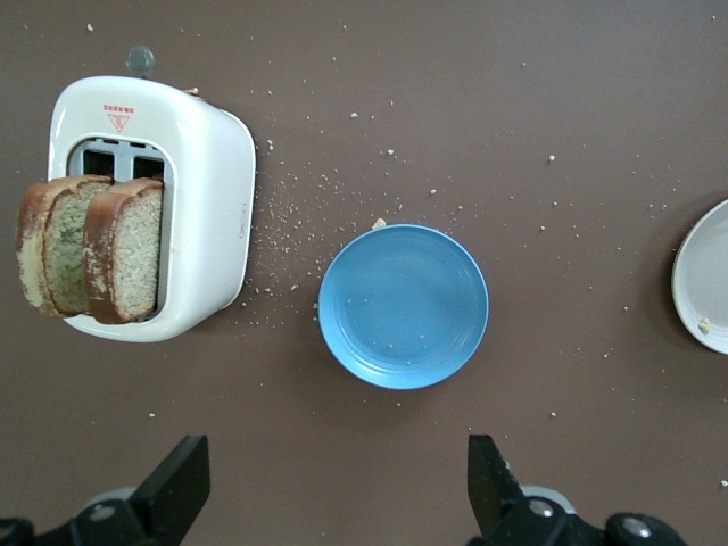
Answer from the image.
How far does the TCP still need to travel forward to reach the level of the white toaster (inches)?
~7.8 inches.
What side-to-side motion aligns the claw with the white toaster (inches)?
Left 7.0 inches.
How much distance separates the camera from the blue plate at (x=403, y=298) (inches)?
~20.8 inches.
Along the line the hand is pointing, how far ahead of the fingertips does the bread slice at (x=125, y=215) lie (inches)?
~6.0 inches.
Where do I need to move, side to side and up and down, to be pointing at the bread slice at (x=125, y=215) (inches)?
Left 6.3 inches, up 3.7 inches.
